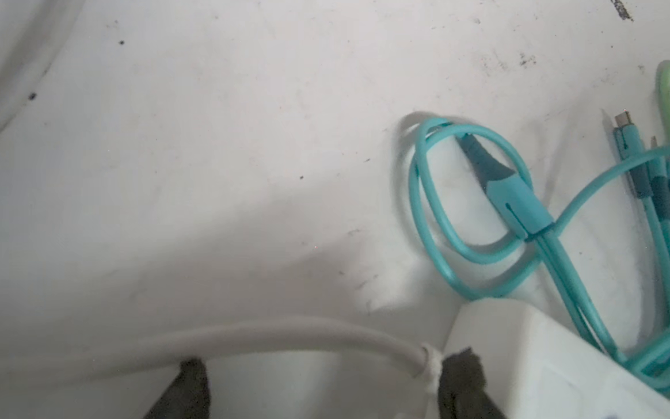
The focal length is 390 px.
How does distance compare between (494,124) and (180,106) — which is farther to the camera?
(494,124)

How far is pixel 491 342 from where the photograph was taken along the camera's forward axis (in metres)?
0.12

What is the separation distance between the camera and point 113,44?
11.2 cm

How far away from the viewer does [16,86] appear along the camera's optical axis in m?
0.10

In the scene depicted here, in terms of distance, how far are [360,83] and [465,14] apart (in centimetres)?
7.1

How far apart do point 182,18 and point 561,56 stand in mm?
178

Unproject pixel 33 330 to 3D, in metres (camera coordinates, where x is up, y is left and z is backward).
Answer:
(-0.026, 0.071, -0.092)

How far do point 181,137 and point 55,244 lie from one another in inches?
1.62

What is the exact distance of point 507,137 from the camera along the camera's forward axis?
0.534 ft

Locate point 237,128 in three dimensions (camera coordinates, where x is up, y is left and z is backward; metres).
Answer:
(0.025, 0.031, -0.121)

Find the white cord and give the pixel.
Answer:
[248,336]

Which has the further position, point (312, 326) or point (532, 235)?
point (532, 235)

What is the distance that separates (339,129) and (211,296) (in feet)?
0.21

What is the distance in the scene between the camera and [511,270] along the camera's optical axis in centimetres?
14.8

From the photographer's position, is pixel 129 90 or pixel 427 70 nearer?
pixel 129 90

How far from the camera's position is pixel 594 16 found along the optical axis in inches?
8.25

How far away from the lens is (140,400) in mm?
98

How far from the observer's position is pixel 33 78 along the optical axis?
0.335 ft
